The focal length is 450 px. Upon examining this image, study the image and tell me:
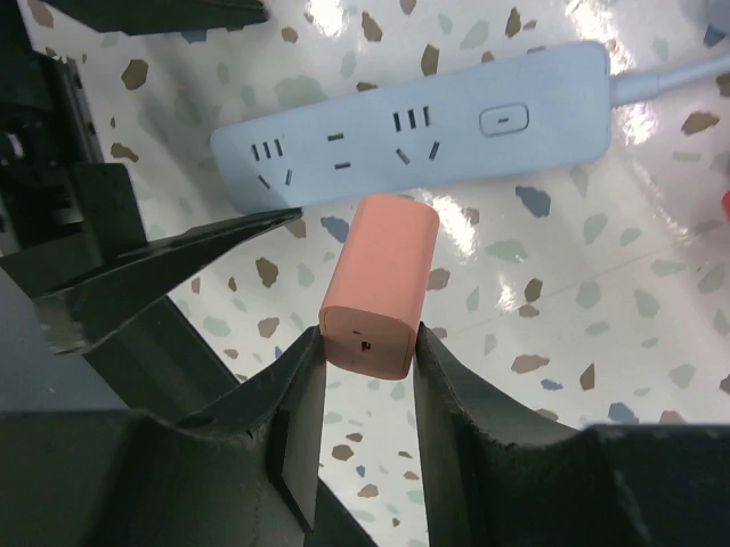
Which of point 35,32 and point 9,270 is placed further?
point 9,270

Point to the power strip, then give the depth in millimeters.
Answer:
(422, 120), 182 millimeters

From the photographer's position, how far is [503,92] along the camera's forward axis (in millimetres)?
170

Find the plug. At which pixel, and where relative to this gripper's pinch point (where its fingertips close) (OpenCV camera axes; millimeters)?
(382, 279), offset (4, -18, -28)

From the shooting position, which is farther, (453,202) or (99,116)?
(99,116)

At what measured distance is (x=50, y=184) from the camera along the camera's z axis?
16.9 centimetres

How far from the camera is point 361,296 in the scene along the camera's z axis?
0.118 m

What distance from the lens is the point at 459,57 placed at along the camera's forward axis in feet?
0.634

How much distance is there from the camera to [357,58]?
205 millimetres

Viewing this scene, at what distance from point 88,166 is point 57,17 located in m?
0.121

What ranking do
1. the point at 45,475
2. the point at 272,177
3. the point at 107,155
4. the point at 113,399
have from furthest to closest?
the point at 113,399, the point at 107,155, the point at 272,177, the point at 45,475

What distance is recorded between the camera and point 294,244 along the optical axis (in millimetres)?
259

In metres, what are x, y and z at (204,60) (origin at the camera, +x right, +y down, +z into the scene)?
(-0.086, -0.111, 0.225)

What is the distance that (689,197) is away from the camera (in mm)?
193

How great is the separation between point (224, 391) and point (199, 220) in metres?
0.133

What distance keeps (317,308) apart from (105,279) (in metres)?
0.137

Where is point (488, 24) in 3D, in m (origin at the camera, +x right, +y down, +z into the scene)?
(0.048, -0.106, 0.185)

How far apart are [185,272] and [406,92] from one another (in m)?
0.115

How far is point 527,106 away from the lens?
17.0 centimetres
